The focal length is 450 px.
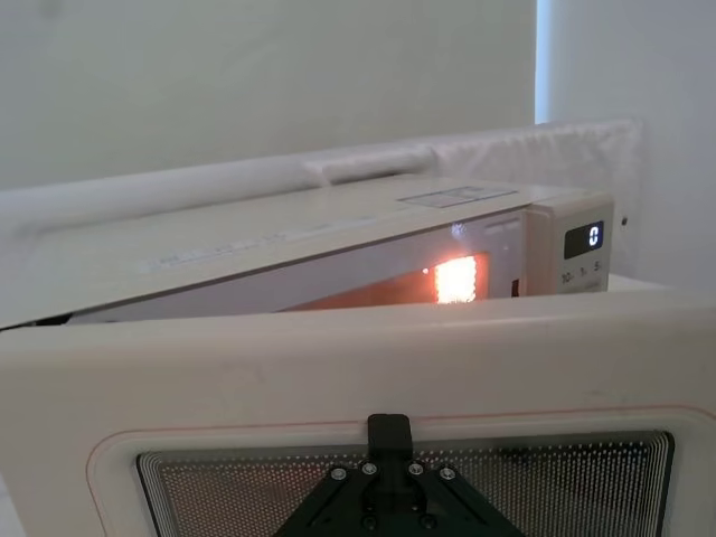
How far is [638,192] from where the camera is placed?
0.923 m

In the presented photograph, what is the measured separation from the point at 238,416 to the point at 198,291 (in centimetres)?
7.3

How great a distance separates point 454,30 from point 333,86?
26.7cm

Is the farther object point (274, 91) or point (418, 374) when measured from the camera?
point (274, 91)

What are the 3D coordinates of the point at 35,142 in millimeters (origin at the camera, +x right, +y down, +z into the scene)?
(-355, -137, 478)

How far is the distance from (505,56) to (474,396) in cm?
85.0

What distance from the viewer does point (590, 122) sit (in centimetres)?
83.5

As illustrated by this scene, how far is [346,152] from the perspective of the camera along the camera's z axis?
580 mm

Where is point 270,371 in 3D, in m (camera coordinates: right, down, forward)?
(-0.034, 0.038, 0.164)

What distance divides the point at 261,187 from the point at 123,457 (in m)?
0.385

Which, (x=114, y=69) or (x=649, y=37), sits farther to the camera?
(x=649, y=37)

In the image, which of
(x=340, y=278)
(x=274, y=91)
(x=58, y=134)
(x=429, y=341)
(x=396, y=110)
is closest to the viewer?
(x=429, y=341)

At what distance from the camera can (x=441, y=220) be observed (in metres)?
0.312

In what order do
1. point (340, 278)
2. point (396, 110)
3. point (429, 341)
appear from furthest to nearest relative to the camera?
point (396, 110), point (340, 278), point (429, 341)

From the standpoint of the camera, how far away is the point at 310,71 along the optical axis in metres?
0.627

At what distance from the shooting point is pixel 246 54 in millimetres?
575

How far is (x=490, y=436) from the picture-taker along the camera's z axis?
0.170m

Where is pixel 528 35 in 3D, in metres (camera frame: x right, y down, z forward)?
(0.331, -0.464, 0.874)

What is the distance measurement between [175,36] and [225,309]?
452mm

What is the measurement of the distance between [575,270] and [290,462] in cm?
28.7

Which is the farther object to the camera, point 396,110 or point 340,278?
point 396,110

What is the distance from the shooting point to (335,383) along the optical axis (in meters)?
0.165

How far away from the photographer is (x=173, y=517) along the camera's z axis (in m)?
0.177
